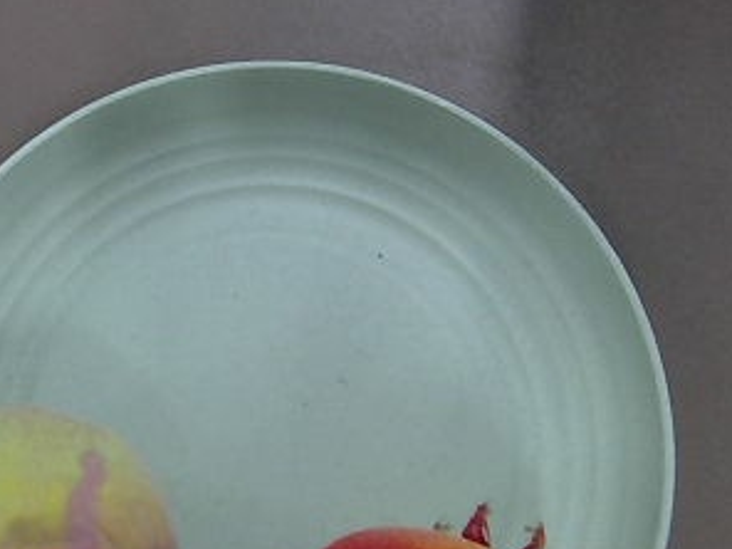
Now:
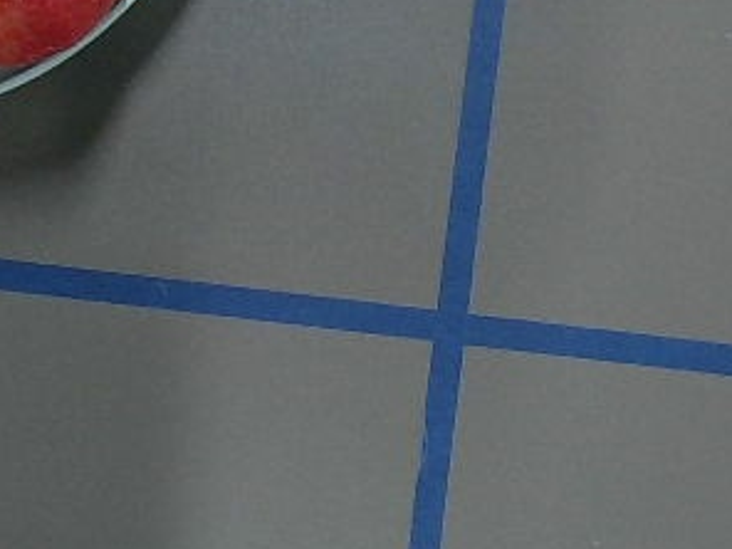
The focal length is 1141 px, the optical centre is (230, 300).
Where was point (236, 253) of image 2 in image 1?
out of view
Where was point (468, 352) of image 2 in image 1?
out of view
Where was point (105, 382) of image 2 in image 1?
out of view
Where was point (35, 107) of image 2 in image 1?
out of view
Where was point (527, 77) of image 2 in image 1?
out of view
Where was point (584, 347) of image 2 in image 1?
out of view
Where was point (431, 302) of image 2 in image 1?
out of view
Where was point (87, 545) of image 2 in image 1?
out of view
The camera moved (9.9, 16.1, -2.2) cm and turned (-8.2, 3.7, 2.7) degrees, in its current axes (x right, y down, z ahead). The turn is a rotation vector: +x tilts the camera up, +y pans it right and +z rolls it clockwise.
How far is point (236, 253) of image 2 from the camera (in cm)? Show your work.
In image 1: out of view, so can't triangulate
Estimated depth ≈ 37.2 cm
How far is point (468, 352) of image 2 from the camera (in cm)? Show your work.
In image 1: out of view, so can't triangulate
Estimated depth ≈ 36.9 cm
